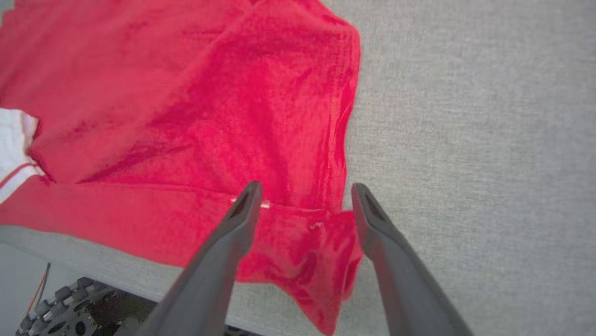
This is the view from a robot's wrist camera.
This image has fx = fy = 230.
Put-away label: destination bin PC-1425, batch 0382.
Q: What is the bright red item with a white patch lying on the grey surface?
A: It is a piece of red fabric that looks like a garment.
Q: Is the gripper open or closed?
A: The gripper is open, with a gap between its two fingers.
Q: Estimate the camera's range to point (187, 83). Measure in centimetres. Format: JSON
A: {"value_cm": 16.4}
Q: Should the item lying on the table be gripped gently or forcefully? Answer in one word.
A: Gently
Q: Looking at this photo, is the rumpled red hem located at (298, 251) or point (355, 198) farther from where the picture was taken? Format: JSON
A: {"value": "rumpled red hem located at (298, 251)"}
Q: The garment located at (209, 93) closer than 30 cm to the lens? Format: JSON
A: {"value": true}
Q: Find the real distance, not the image one, between the garment located at (209, 93) and point (351, 276). Measure in centimetres. Format: JSON
A: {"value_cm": 15.6}
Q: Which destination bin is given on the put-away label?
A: The destination bin is PC-1425.
